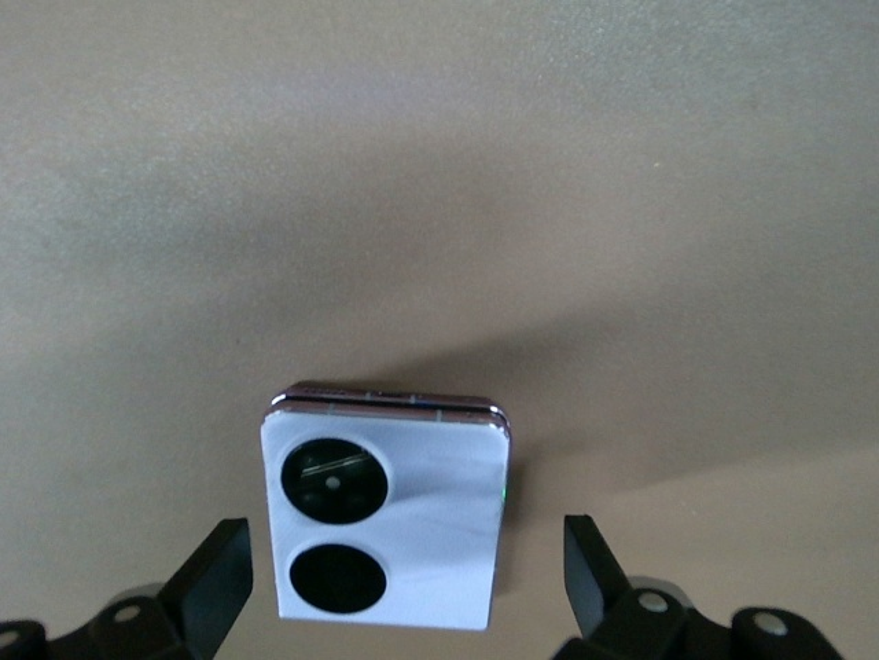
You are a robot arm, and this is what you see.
What is the lateral distance, with direction, from the gripper tips to the phone?
6 millimeters to the left

